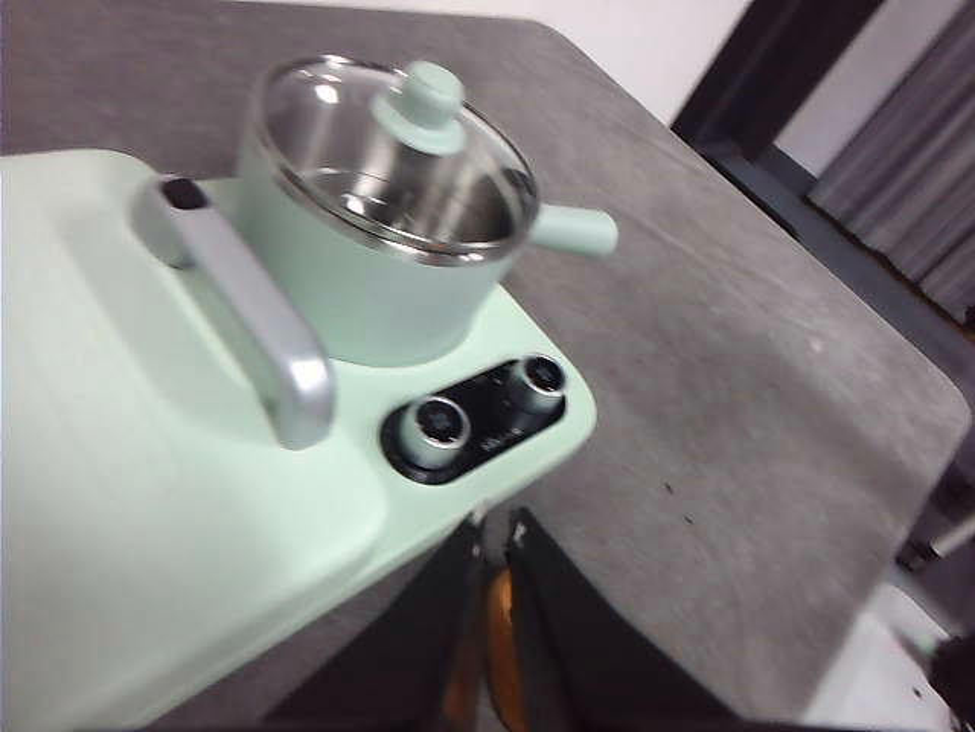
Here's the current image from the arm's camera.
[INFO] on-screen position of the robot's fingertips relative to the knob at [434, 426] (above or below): Below.
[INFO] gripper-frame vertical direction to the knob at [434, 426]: Down.
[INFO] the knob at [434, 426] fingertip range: 9.1 in.
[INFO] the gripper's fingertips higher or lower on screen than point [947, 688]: Higher.
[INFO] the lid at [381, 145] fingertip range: 11.0 in.
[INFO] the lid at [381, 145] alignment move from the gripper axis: 2.4 in left / 2.1 in up.
